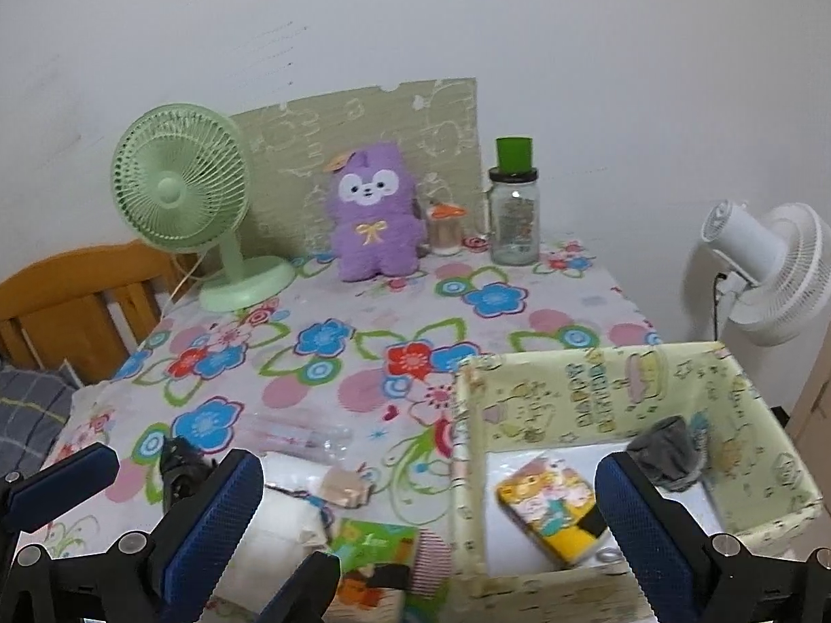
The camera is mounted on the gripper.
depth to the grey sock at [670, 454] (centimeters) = 23
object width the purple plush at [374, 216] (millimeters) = 126
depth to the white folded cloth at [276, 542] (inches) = 9
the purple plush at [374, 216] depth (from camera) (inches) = 23
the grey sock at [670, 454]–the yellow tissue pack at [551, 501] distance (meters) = 0.09
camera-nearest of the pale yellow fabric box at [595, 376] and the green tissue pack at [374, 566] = green tissue pack
